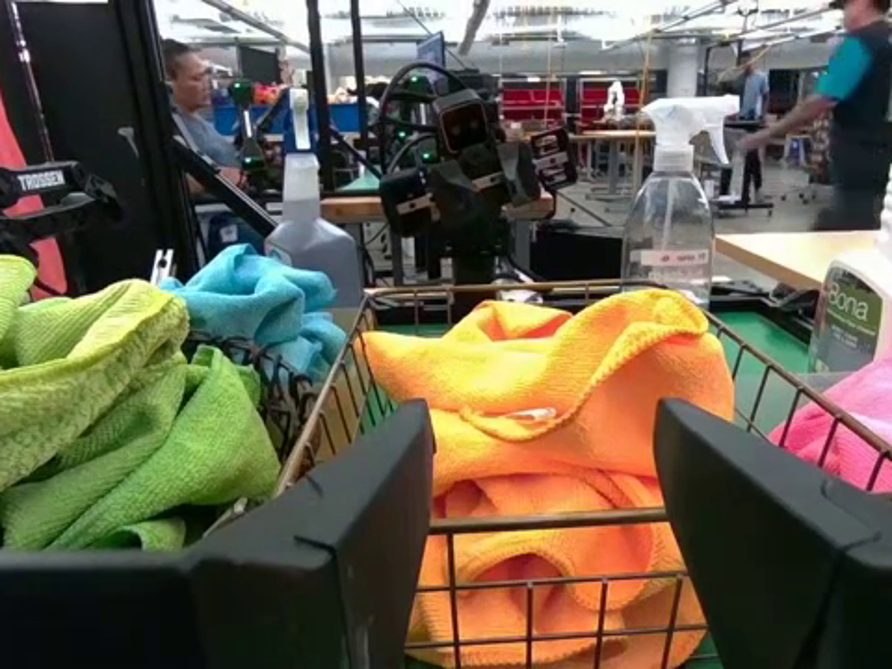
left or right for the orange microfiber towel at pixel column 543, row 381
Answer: Right.
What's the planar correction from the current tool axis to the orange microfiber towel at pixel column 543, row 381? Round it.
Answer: Right by 2 cm, down by 8 cm.
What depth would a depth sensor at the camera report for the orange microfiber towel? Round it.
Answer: About 31 cm.
